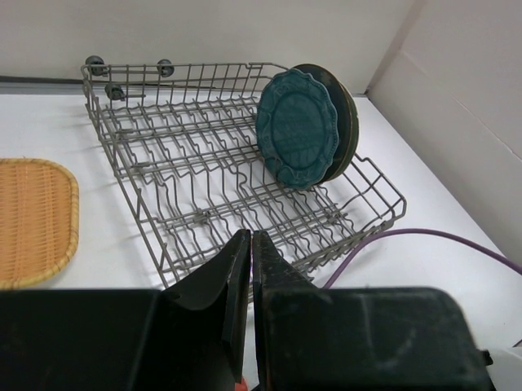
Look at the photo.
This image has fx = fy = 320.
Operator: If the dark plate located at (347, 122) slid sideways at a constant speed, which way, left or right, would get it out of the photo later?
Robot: Left.
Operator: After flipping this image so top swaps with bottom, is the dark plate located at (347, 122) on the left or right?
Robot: Right.
